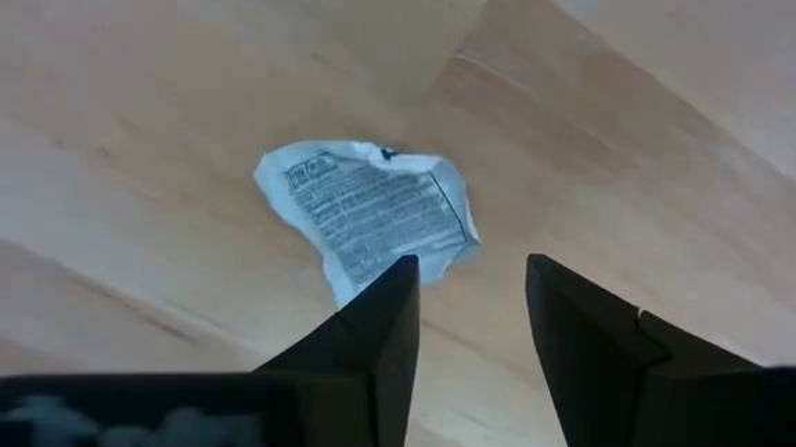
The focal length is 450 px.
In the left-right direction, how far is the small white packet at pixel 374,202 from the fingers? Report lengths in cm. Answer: 2.7 centimetres to the left
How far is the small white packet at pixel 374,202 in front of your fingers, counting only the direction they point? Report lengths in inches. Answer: 0.4 inches
